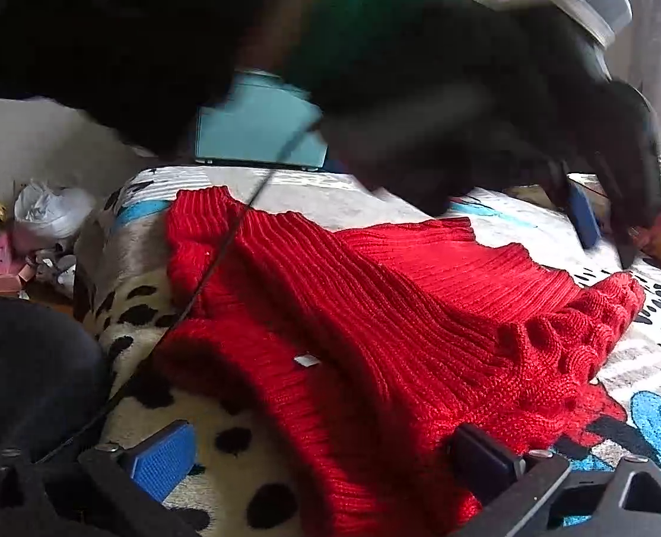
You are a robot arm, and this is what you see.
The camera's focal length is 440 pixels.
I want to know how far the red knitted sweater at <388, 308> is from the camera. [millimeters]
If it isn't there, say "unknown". 225 mm
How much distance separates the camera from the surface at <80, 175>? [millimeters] 1516 mm
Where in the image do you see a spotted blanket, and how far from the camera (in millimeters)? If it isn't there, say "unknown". <223, 456>, 157 mm
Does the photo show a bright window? no
